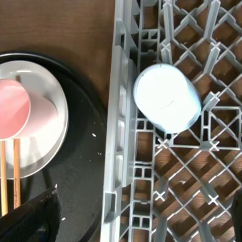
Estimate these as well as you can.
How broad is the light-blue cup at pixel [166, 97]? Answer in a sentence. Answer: Edge to edge, the light-blue cup at pixel [166, 97] spans 5.7 centimeters.
